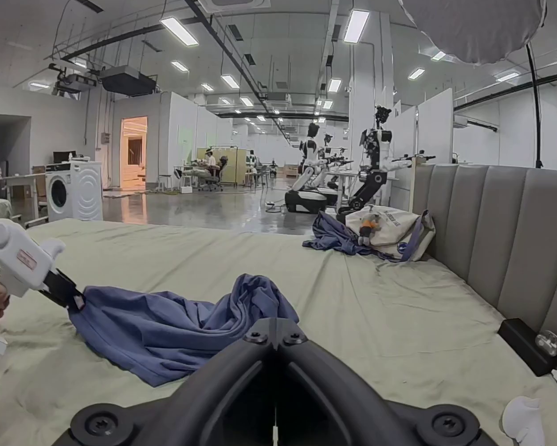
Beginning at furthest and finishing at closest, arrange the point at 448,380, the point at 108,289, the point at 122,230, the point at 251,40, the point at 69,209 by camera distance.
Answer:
the point at 251,40 > the point at 69,209 > the point at 122,230 > the point at 108,289 > the point at 448,380

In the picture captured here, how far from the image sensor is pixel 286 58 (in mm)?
6892

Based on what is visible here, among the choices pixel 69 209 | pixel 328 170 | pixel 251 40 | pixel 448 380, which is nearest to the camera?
pixel 448 380

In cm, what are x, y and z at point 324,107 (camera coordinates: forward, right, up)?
(736.5, 146.2, 363.9)

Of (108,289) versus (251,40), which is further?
(251,40)

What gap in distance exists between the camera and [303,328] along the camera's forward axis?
453 millimetres

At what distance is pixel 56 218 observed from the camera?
2.40m

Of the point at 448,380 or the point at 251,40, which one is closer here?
the point at 448,380

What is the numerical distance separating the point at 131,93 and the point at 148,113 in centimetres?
93.9

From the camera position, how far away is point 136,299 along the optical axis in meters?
0.40

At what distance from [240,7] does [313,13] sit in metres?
3.45

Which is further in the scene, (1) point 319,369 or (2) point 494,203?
(2) point 494,203

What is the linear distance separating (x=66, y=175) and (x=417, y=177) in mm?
3389

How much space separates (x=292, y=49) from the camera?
650.2cm

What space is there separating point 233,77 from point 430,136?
261.50 inches

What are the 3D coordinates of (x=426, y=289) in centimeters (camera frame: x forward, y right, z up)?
(59.5, 40.0, -18.0)

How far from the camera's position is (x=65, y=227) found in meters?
1.00

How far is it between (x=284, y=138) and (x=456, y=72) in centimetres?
618.6

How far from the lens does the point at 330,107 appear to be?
24.139 feet

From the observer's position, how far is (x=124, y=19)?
4010 millimetres

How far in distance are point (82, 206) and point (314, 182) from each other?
155.15 inches

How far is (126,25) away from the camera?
13.753 ft

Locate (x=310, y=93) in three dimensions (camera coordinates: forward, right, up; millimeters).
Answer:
(7640, 1065, 4280)
